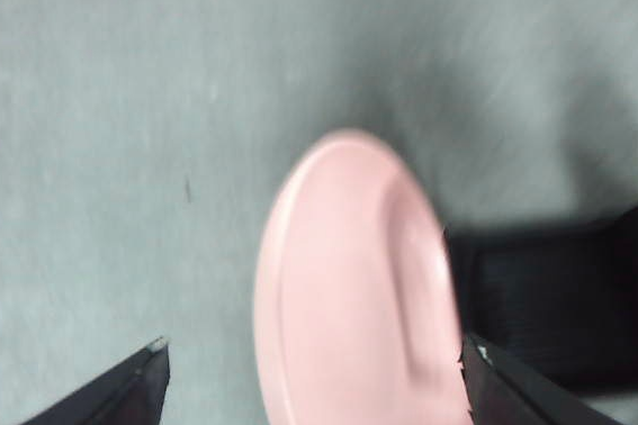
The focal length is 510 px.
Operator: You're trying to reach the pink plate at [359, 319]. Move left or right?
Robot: Right, as far as I can tell.
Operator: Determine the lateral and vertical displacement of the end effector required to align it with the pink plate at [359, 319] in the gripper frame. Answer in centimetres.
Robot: The gripper should go 2.1cm to the right and 6.6cm down.
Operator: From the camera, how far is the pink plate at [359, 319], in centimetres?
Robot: I'd say 26.5cm.
